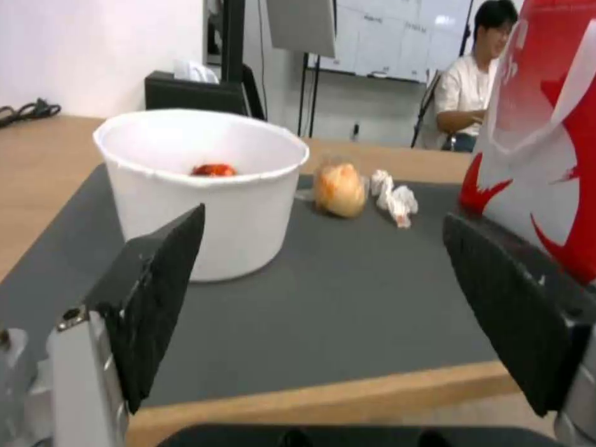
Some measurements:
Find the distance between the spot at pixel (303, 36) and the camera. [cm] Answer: Approximately 178.9 cm.
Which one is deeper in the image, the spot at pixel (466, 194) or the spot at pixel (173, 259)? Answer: The spot at pixel (466, 194).
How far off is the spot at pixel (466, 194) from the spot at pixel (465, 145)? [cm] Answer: Approximately 153.6 cm.
